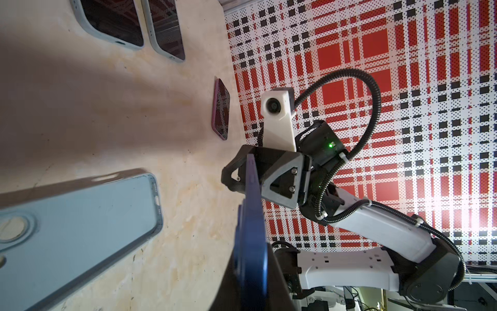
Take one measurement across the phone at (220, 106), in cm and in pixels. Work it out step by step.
Real size ~ 14.8 cm
Endpoints: (219, 136), (222, 82)
Size in pixels = sqrt((222 - 219)**2 + (136 - 82)**2) = 54 px
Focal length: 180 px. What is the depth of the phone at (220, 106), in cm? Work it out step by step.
Distance = focal length * real size / size in pixels = 180 * 14.8 / 54 = 49.3 cm
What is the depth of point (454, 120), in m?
0.554
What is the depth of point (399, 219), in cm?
32.5
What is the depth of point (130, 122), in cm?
21.1
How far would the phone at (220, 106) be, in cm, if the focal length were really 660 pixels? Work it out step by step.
Distance = focal length * real size / size in pixels = 660 * 14.8 / 54 = 180.9 cm
